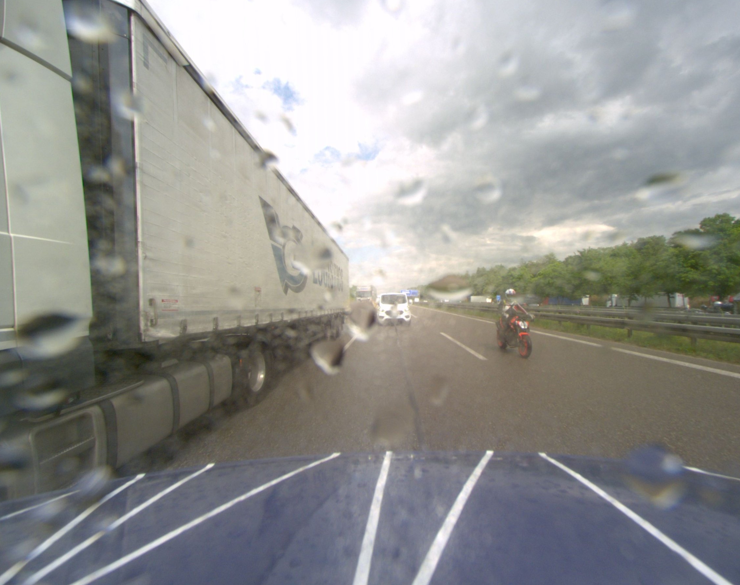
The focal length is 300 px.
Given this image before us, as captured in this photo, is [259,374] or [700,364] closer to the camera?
[259,374]

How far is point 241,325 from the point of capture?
418cm

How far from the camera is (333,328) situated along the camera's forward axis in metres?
11.5

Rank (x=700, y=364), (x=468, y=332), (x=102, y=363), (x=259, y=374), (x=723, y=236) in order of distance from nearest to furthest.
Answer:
(x=102, y=363) → (x=259, y=374) → (x=700, y=364) → (x=468, y=332) → (x=723, y=236)

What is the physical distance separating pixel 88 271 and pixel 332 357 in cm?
688

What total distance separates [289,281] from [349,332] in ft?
31.9

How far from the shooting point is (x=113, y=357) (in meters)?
2.35

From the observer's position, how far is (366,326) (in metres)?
18.2

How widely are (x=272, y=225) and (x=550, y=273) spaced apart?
234ft

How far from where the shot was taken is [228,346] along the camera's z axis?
4.54 metres

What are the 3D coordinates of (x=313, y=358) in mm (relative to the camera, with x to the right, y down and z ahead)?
(-1659, 1960, 8921)

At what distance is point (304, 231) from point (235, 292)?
3775 mm

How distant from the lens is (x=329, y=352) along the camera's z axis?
991 cm

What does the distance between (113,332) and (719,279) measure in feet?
159

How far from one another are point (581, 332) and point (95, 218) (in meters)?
13.3

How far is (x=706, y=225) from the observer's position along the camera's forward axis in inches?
1348

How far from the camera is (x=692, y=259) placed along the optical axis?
3212cm

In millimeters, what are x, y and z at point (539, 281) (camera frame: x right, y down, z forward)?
(39011, -2497, 65717)

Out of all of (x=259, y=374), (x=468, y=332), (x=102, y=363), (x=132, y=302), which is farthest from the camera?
(x=468, y=332)

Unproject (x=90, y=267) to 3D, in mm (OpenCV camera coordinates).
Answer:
(-1968, -174, 2256)

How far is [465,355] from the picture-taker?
321 inches

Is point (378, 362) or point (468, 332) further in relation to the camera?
point (468, 332)

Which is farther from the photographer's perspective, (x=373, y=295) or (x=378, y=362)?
(x=373, y=295)
